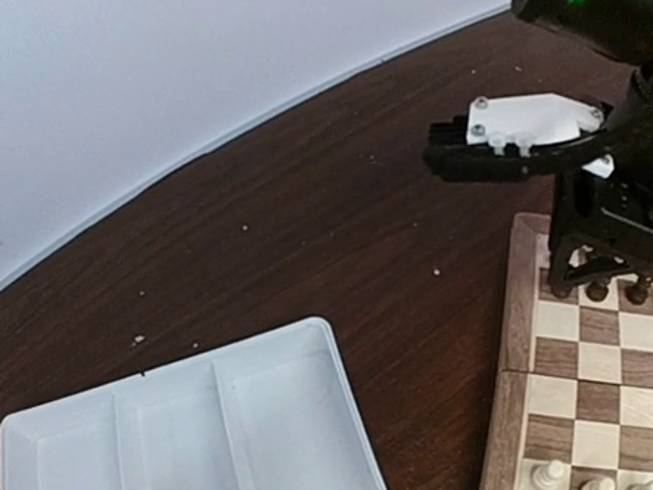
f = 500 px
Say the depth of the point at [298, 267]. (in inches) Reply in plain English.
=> The camera sees the point at [298, 267] at a depth of 16.3 in.
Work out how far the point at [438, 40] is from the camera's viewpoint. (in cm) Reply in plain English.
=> The distance between the lens and the point at [438, 40] is 62.8 cm.
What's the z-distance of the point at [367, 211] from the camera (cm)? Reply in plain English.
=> The range from the camera to the point at [367, 211] is 44.1 cm.
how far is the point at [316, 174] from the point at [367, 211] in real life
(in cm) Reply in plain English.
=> The Euclidean distance from the point at [367, 211] to the point at [316, 174] measures 7.5 cm.
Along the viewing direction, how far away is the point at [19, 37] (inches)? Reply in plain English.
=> The camera sees the point at [19, 37] at a depth of 14.9 in.
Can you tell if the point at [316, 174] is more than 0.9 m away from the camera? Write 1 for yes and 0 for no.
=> 0
